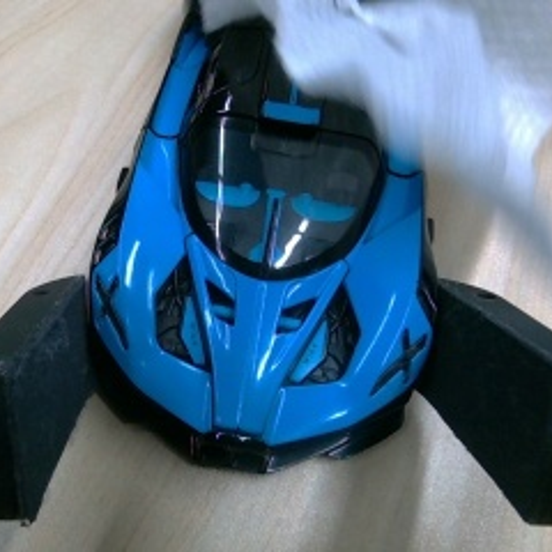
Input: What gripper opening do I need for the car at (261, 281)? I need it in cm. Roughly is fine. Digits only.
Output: 6
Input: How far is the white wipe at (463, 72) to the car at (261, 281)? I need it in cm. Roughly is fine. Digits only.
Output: 5
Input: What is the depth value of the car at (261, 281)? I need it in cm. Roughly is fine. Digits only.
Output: 8
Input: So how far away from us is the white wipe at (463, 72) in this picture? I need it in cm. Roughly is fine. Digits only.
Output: 9
